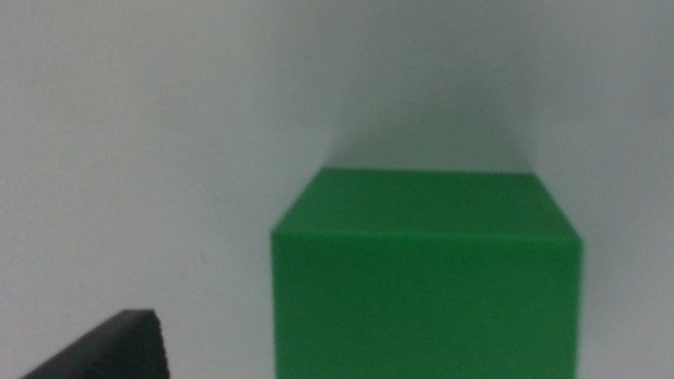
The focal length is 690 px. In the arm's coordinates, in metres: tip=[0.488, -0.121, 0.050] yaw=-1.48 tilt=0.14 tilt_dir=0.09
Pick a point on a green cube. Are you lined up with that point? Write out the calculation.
Green cube: at (430, 304)
Where the gripper would land: (430, 339)
Error right in the image ≈ 0.000 m
Error up in the image ≈ 0.007 m
Image right, in the arm's axes = (cos(yaw), sin(yaw)) = (cos(-1.48), sin(-1.48)) = (0.091, -0.996)
Image up, in the arm's axes = (-sin(yaw), cos(yaw)) = (0.996, 0.091)
Move = error right × image right + error up × image up = 0.000 × (0.091, -0.996) + 0.007 × (0.996, 0.091) = (0.007, 0.001) m
New position = tip + move = (0.488, -0.121) + (0.007, 0.001) = (0.495, -0.120) m
Distance to move = √(0.007² + 0.001²) = 0.007 m
Lined up (within 0.02 m)? 0.007 < 0.02, so yes
